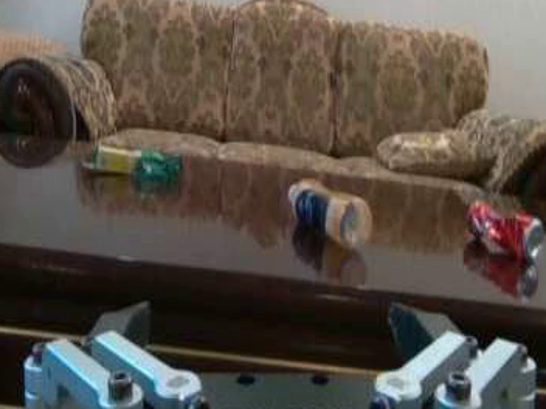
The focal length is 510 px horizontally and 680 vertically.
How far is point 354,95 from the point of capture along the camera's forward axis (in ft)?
8.199

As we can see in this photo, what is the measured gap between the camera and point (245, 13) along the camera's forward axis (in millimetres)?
2516

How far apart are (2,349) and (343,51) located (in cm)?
208.2

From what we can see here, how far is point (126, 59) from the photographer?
242.6 centimetres

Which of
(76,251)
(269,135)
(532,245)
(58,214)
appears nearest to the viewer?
(76,251)

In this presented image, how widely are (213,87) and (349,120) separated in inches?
27.04

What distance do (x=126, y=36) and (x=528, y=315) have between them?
2146 mm

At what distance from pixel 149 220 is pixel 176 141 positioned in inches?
50.53

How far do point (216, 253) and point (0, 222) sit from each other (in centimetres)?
33.7

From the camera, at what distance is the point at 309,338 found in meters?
0.746

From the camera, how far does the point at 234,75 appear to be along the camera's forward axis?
2.479 metres

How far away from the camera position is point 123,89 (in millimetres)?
2418

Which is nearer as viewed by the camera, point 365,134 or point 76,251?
point 76,251

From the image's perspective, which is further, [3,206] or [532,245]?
[532,245]

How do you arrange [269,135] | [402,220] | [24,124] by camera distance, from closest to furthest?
[402,220]
[24,124]
[269,135]

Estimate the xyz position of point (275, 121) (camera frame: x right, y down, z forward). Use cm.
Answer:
(0.9, -31.2, 247.2)

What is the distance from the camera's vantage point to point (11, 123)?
1.856 m

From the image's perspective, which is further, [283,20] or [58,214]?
[283,20]

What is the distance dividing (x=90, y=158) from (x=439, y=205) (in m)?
0.866

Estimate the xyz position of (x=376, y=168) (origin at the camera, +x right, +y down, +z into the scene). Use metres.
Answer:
(0.439, -0.122, 2.179)

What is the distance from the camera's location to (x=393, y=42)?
2521 millimetres

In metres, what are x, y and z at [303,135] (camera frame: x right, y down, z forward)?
(0.146, -0.260, 2.477)

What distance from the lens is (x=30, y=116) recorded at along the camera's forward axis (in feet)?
6.132
